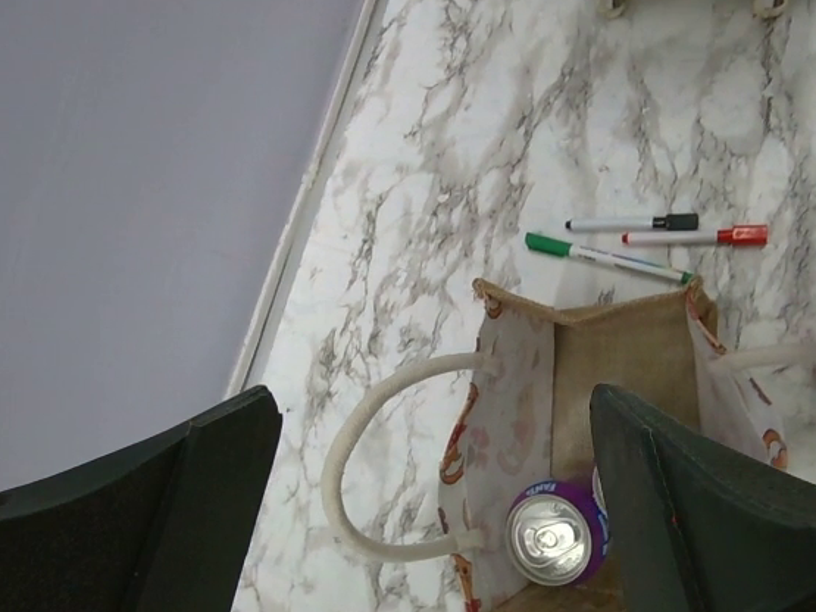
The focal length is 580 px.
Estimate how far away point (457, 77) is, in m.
0.56
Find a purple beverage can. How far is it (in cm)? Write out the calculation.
Position in the image: (559, 533)
Edge pixels: (557, 481), (557, 584)
Size in the image = 584 - 481 = 103 px
Physical size: about 6.0 cm
Distance from the camera = focal length * physical size / size in the image = 580 * 6.0 / 103 = 33.8 cm
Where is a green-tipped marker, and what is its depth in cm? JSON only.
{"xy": [535, 242], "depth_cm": 49.4}
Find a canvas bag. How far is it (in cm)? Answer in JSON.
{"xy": [538, 359], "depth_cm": 44.9}
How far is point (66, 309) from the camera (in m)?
0.47
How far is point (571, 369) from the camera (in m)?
0.47
